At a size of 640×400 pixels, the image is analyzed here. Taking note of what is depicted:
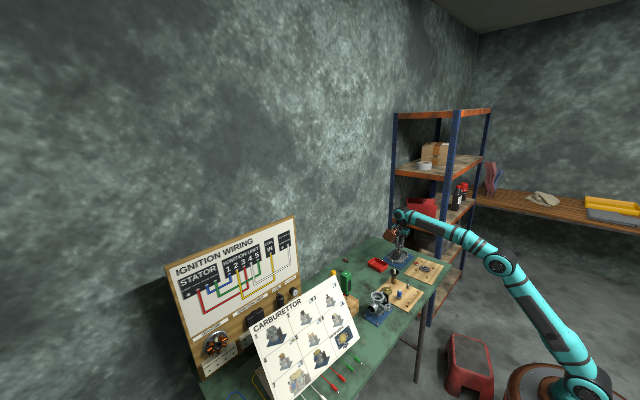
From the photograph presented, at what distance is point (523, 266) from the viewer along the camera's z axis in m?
2.802

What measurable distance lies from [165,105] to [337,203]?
1.030 meters

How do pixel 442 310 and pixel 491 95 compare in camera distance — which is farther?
pixel 491 95

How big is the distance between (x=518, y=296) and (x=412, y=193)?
1.327 metres

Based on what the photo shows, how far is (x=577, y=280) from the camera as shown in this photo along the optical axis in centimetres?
253.7

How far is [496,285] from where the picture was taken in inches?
99.59

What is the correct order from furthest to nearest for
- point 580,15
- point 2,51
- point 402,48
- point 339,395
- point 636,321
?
point 580,15, point 636,321, point 402,48, point 339,395, point 2,51

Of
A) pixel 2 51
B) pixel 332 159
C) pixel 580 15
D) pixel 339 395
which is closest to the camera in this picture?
pixel 2 51

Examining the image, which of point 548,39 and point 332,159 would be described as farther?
point 548,39

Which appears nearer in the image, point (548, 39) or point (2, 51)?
point (2, 51)

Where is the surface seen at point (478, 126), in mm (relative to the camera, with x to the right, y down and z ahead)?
(2009, -932, 2995)

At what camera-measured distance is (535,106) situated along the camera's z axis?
258.2 centimetres

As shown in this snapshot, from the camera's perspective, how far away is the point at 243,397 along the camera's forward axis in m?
0.858

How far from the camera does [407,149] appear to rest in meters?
2.067

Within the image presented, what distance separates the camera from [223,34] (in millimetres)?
857

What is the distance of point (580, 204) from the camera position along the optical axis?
2406mm

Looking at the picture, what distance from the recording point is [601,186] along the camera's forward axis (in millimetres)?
2403

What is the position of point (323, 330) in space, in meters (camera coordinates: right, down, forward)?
(0.014, 0.539, 0.975)

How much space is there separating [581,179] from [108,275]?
3875mm

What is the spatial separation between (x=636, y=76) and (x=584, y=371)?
2.693 metres

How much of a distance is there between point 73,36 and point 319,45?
0.912 m

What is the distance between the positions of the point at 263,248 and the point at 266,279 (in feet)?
0.501

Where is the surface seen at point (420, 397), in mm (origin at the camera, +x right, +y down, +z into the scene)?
(673, 1323, 1583)
